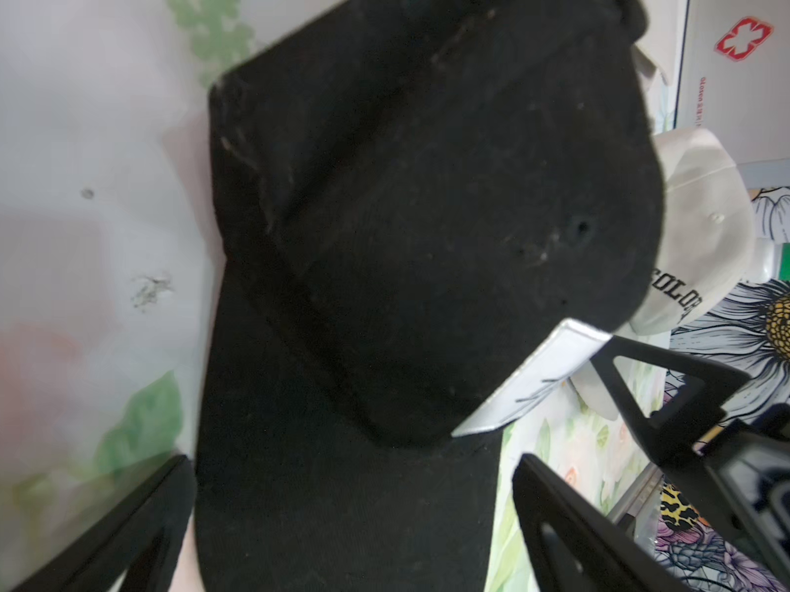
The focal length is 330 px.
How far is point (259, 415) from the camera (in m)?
0.109
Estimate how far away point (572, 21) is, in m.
0.070
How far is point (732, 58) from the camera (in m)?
0.358
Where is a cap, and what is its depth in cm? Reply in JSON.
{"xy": [438, 200], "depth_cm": 7.3}
